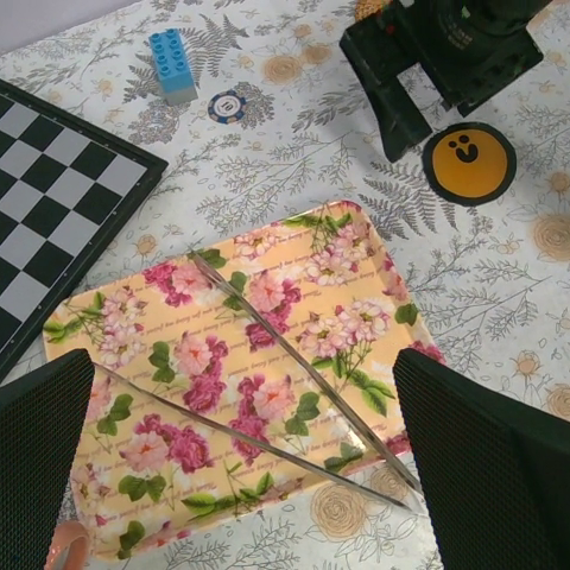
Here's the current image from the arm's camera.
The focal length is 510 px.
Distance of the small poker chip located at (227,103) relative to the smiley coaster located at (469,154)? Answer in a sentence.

From the smiley coaster located at (469,154) to the small poker chip located at (227,103) it is 0.242 metres.

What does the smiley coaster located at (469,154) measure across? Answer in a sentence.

Side to side, the width of the smiley coaster located at (469,154) is about 0.082 metres.

